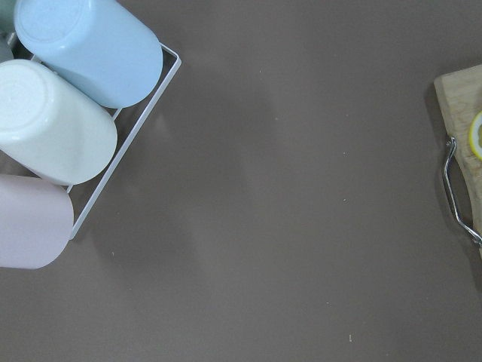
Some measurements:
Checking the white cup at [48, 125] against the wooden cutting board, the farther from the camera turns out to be the wooden cutting board.
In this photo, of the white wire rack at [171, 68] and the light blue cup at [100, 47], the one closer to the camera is the light blue cup.
